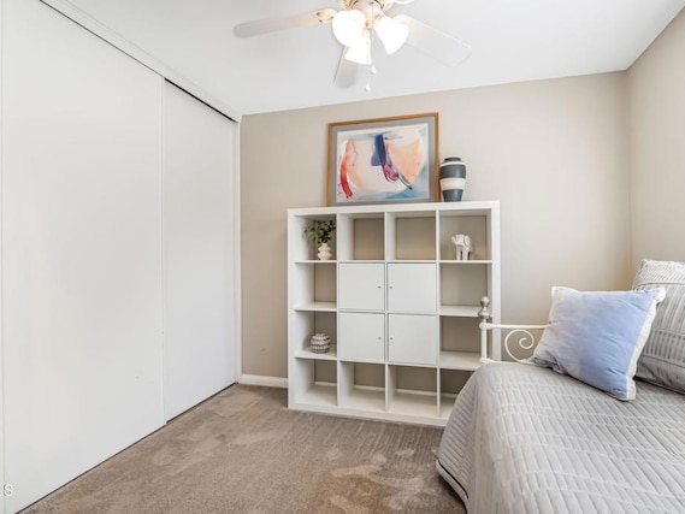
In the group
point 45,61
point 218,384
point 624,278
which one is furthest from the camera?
point 218,384

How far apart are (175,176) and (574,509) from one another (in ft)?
8.98

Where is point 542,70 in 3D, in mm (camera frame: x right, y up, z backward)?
(1397, 1303, -2454)

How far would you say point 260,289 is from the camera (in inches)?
127

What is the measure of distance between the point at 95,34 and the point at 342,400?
9.00 ft

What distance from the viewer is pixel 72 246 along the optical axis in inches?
72.6

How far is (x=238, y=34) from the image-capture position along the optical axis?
1.56 metres

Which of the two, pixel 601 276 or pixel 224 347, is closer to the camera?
pixel 601 276

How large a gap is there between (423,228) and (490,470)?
199 centimetres

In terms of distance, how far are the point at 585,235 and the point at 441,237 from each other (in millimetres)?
999

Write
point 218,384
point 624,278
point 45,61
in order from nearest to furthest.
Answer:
1. point 45,61
2. point 624,278
3. point 218,384

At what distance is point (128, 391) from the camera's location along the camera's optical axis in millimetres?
2153

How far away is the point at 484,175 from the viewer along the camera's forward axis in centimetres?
269

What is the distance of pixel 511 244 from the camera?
2.63m

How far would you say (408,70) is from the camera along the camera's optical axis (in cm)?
245

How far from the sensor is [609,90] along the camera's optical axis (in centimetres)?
247

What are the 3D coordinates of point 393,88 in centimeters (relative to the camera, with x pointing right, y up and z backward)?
(39, 130, -273)

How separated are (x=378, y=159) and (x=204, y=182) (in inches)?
56.1

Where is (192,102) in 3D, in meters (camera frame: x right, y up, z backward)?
(-1.16, 1.19, -2.74)

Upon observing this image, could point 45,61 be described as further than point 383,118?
No

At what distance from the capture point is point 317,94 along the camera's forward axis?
283 cm

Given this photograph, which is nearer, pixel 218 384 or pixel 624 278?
pixel 624 278

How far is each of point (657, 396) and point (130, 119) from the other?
2.96m
